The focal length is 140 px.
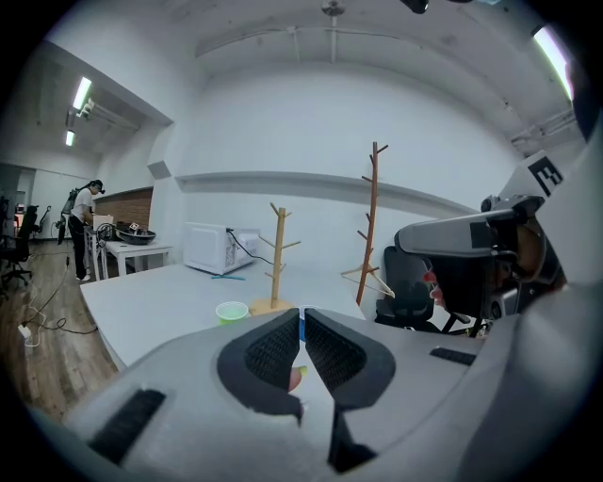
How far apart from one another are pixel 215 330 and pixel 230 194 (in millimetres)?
1446

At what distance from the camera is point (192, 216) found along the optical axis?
134.5 cm

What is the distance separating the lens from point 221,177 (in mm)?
1261

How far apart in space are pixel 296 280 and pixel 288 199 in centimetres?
71.3

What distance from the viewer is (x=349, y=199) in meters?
1.125

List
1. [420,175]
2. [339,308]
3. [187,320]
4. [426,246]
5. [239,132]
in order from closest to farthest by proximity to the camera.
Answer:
[426,246], [187,320], [339,308], [420,175], [239,132]

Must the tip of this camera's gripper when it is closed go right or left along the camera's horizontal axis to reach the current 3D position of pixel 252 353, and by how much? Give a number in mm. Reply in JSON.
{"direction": "left", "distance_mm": 32}

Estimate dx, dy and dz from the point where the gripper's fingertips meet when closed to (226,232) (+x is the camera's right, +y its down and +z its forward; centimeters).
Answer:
(-36.4, -8.3, 53.0)

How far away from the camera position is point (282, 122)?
41.25 inches

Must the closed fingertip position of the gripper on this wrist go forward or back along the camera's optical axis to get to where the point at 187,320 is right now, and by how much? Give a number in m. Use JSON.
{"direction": "forward", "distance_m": 0.187}

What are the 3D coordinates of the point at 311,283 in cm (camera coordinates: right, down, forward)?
(5.8, 24.5, 73.7)

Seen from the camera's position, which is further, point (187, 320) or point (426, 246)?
point (187, 320)

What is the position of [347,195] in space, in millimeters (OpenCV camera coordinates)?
(389, -357, 1126)

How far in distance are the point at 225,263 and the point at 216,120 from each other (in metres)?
1.581

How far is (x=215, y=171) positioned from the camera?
3.746 feet

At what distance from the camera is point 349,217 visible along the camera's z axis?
3.701 ft

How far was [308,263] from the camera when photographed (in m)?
1.171

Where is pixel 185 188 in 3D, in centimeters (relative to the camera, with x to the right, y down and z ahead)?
(-136.2, -58.5, 136.0)

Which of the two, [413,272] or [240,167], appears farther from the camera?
[240,167]

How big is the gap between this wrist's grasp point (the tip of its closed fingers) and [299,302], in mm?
455

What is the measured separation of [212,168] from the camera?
114.6cm

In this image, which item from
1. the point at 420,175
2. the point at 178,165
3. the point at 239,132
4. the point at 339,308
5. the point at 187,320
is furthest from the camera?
the point at 178,165

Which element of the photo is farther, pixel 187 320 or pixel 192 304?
pixel 192 304

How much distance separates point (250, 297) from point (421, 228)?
55.9 cm

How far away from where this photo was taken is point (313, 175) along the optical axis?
3.475ft

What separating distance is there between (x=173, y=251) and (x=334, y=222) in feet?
5.300

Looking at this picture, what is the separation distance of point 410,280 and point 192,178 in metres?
2.287
